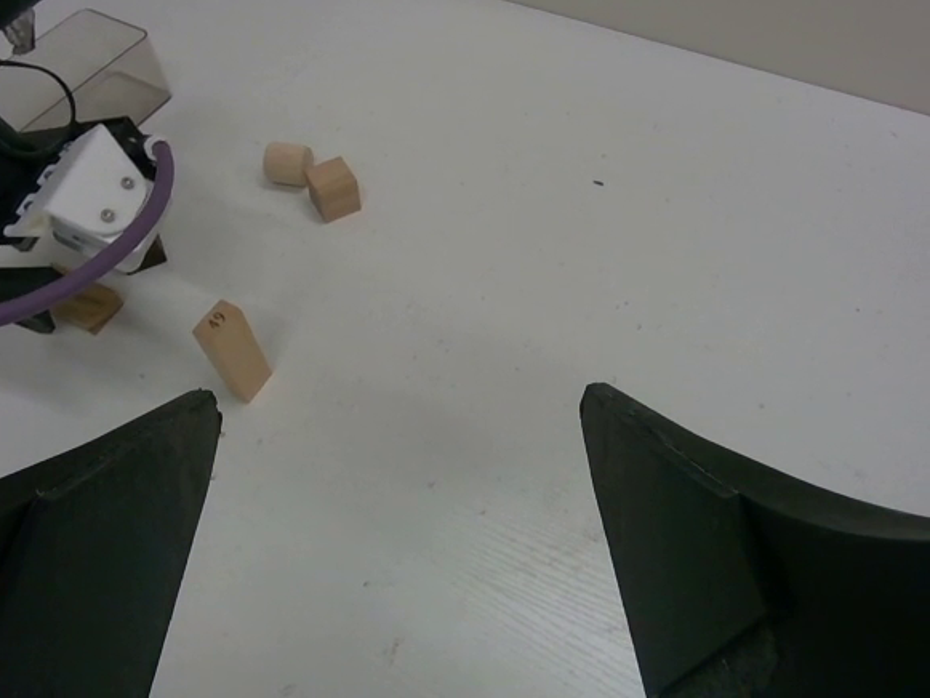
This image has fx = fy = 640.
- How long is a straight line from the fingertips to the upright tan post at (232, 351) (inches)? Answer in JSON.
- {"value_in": 8.7}
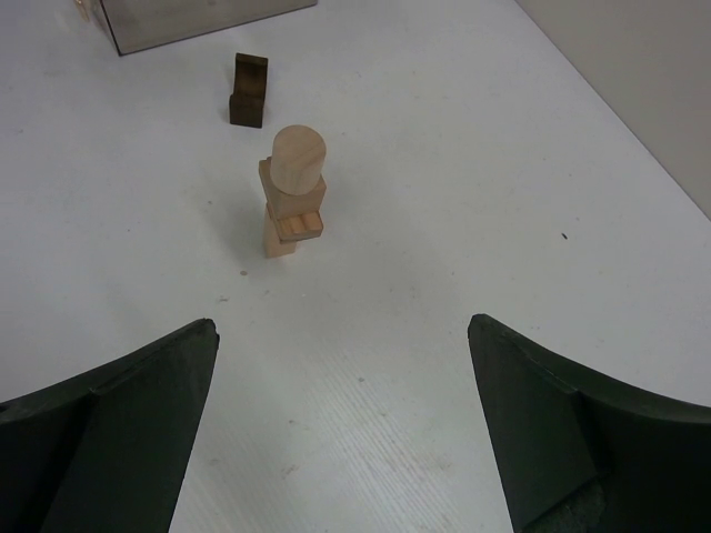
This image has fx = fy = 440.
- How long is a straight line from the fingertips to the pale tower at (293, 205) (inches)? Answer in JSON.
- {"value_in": 5.8}
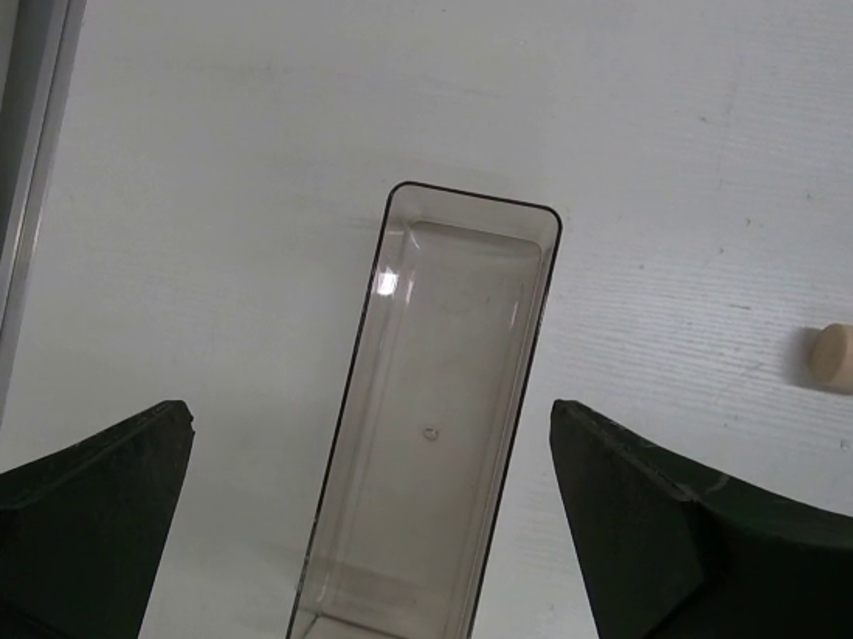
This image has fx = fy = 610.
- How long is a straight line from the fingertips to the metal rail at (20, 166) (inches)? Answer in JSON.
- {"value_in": 15.9}
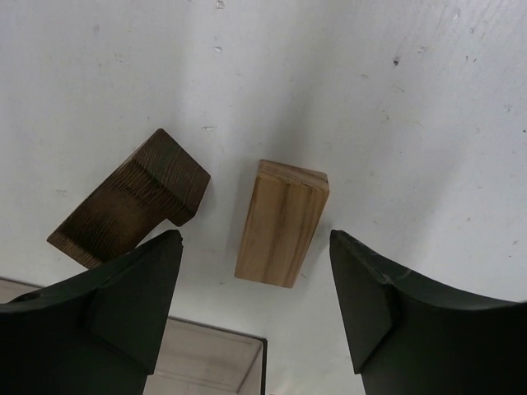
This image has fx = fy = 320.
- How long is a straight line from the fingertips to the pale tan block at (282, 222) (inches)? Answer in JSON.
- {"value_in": 0.8}
